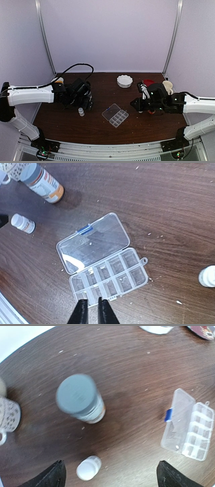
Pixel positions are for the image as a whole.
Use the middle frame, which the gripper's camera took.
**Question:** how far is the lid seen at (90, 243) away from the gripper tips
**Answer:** Roughly 0.199 m.

